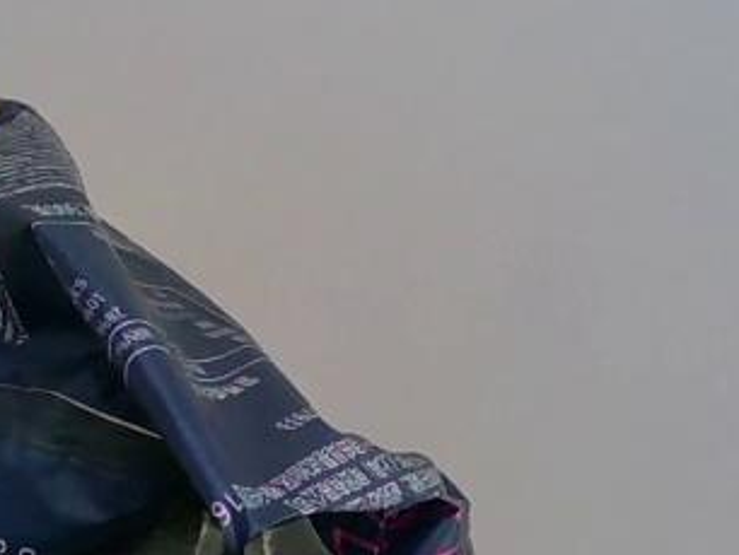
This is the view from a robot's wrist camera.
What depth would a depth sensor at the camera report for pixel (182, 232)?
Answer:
410 millimetres
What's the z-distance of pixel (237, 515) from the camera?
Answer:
114 millimetres
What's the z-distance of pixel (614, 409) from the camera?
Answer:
403 millimetres
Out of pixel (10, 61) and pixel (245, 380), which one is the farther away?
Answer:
pixel (10, 61)
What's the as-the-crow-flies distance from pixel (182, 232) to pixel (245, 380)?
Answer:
284 millimetres
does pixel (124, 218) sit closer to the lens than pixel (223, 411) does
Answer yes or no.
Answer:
no
